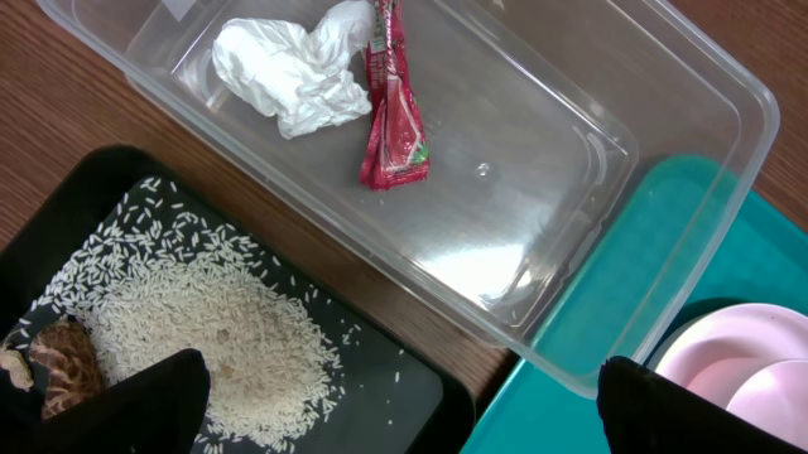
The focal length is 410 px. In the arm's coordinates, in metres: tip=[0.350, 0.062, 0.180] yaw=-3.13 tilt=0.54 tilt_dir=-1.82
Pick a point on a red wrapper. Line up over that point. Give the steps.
Red wrapper: pixel (397, 158)
Where the gripper would land: (362, 296)
Gap right in the picture ~ 0.019 m
Gap up in the picture ~ 0.089 m
Picture right, in the arm's axes = (cos(yaw), sin(yaw)) = (cos(-3.13), sin(-3.13)) = (-1.000, -0.012)
Picture up, in the arm's axes = (-sin(yaw), cos(yaw)) = (0.012, -1.000)
Move = gap right * picture right + gap up * picture up = 0.019 * (-1.000, -0.012) + 0.089 * (0.012, -1.000) = (-0.018, -0.089) m
Target = tip + move = (0.350, 0.062) + (-0.018, -0.089) = (0.332, -0.027) m
Length of the move = sqrt((-0.018)**2 + (-0.089)**2) = 0.091 m
Already lined up (within 0.02 m)? 0.091 >= 0.02, so no
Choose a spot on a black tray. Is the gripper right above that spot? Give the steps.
Black tray: pixel (427, 395)
Where the gripper would land: (362, 296)
Gap right in the picture ~ 0.045 m
Gap up in the picture ~ -0.067 m
Picture right, in the arm's axes = (cos(yaw), sin(yaw)) = (cos(-3.13), sin(-3.13)) = (-1.000, -0.012)
Picture up, in the arm's axes = (-sin(yaw), cos(yaw)) = (0.012, -1.000)
Move = gap right * picture right + gap up * picture up = 0.045 * (-1.000, -0.012) + (-0.067) * (0.012, -1.000) = (-0.046, 0.066) m
Target = tip + move = (0.350, 0.062) + (-0.046, 0.066) = (0.304, 0.128) m
Length of the move = sqrt((-0.046)**2 + 0.066**2) = 0.080 m
Lined up (within 0.02 m)? 0.080 >= 0.02, so no
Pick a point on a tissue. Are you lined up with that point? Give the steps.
Tissue: pixel (282, 64)
Where the gripper would land: (362, 296)
Gap right in the picture ~ -0.049 m
Gap up in the picture ~ 0.130 m
Picture right, in the arm's axes = (cos(yaw), sin(yaw)) = (cos(-3.13), sin(-3.13)) = (-1.000, -0.012)
Picture up, in the arm's axes = (-sin(yaw), cos(yaw)) = (0.012, -1.000)
Move = gap right * picture right + gap up * picture up = -0.049 * (-1.000, -0.012) + 0.130 * (0.012, -1.000) = (0.051, -0.129) m
Target = tip + move = (0.350, 0.062) + (0.051, -0.129) = (0.401, -0.067) m
Length of the move = sqrt(0.051**2 + (-0.129)**2) = 0.139 m
Lined up (within 0.02 m)? 0.139 >= 0.02, so no
